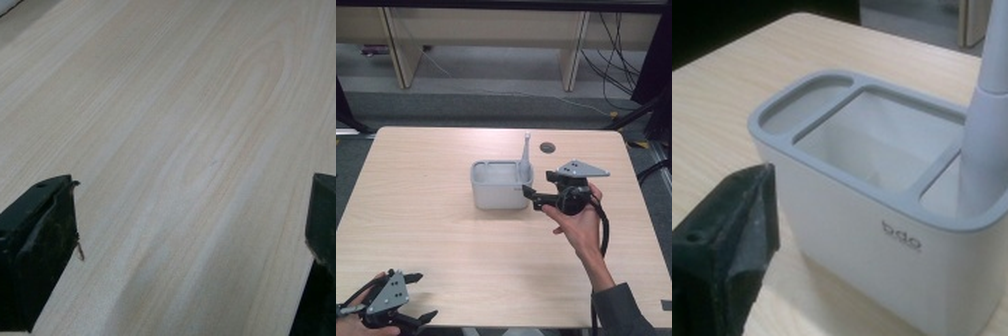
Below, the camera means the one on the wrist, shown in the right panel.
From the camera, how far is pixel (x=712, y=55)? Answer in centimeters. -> roughly 56.3 centimeters
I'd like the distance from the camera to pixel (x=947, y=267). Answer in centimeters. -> roughly 17.5 centimeters
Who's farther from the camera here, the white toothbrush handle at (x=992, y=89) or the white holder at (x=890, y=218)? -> the white holder
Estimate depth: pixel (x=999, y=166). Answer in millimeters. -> roughly 172 millimeters
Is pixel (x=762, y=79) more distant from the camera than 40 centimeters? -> yes
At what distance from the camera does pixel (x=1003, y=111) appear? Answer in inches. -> roughly 6.2 inches
